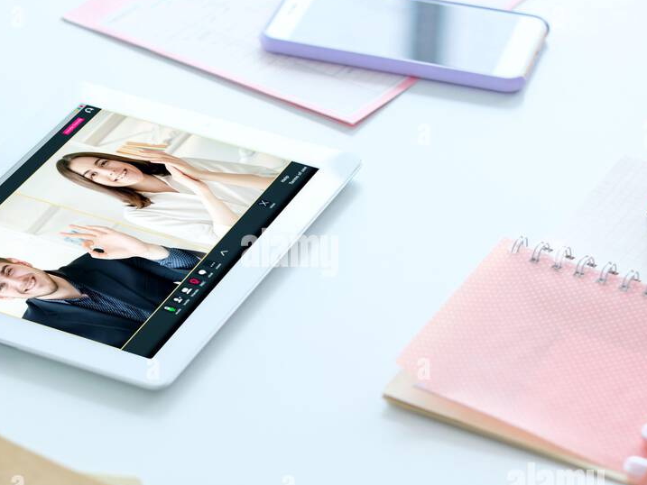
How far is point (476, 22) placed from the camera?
1162 millimetres

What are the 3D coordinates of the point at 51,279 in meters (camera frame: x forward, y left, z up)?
(0.84, 0.19, -0.03)

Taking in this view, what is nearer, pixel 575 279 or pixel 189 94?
pixel 575 279

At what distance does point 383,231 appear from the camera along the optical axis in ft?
3.08

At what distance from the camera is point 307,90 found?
1.10m

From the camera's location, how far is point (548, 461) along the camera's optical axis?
0.73 meters

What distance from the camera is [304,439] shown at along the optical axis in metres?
0.76

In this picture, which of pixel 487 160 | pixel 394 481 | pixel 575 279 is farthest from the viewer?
pixel 487 160

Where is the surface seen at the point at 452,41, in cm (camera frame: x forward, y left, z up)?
(114, -12, 19)

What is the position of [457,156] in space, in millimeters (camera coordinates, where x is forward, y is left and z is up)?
(1024, -114, 73)

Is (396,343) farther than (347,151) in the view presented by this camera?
No

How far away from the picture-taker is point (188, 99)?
1.09 meters

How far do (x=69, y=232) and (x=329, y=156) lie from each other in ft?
0.74

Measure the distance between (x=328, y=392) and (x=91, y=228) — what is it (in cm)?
23

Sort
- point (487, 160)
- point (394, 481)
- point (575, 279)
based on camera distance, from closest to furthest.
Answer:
1. point (394, 481)
2. point (575, 279)
3. point (487, 160)

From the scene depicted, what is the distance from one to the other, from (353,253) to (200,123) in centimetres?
20

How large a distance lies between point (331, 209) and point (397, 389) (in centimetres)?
22

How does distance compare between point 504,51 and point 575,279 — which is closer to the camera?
point 575,279

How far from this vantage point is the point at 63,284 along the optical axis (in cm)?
84

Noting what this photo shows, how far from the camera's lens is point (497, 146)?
103 cm

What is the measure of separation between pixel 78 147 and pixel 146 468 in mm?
347

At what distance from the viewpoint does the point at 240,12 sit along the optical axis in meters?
1.21

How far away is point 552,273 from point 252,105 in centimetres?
35
